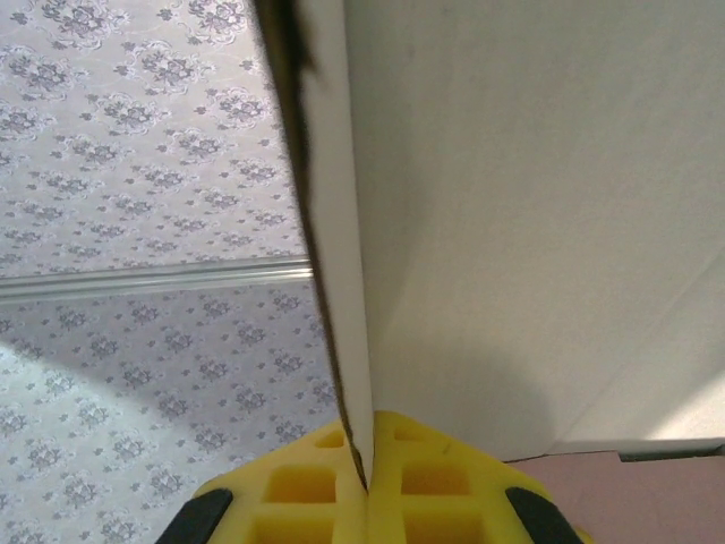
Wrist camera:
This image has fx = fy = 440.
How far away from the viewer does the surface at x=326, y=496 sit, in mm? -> ~73 mm
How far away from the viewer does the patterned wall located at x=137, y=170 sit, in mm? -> ~595 mm
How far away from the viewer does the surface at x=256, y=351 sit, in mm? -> ~789 mm
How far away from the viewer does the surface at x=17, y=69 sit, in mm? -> ~450 mm
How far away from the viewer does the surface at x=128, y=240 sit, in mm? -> ~740 mm
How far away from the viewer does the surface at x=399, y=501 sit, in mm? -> ~61 mm
